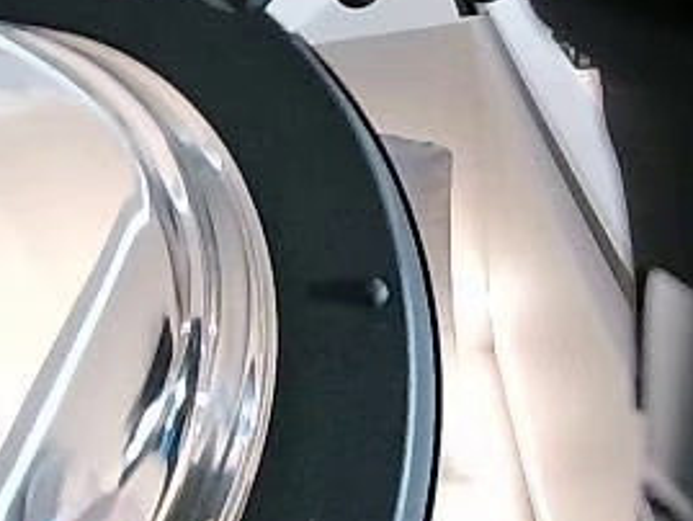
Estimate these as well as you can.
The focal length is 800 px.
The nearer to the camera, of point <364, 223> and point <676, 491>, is point <676, 491>.
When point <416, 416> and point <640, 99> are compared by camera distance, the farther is point <416, 416>.
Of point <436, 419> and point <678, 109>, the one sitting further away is point <436, 419>.
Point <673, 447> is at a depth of 9 cm.
